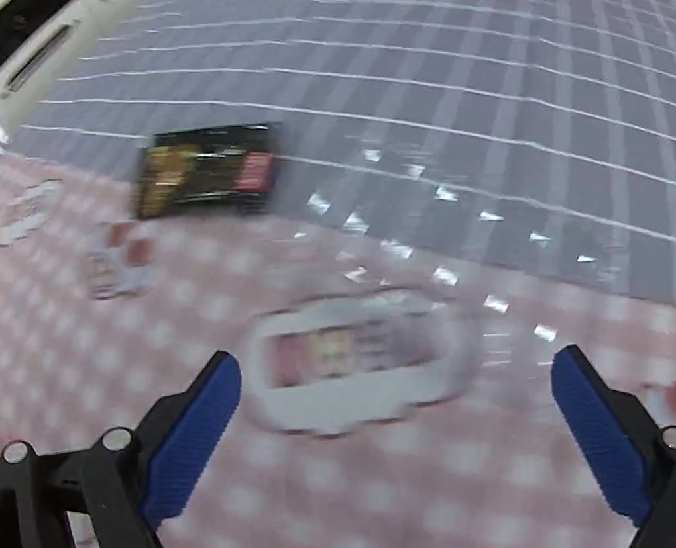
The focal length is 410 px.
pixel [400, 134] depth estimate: 21 centimeters
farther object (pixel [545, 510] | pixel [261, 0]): pixel [261, 0]
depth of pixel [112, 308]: 19 centimeters
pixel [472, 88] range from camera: 22 centimeters
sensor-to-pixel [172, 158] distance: 22 centimeters
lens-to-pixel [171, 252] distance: 20 centimeters
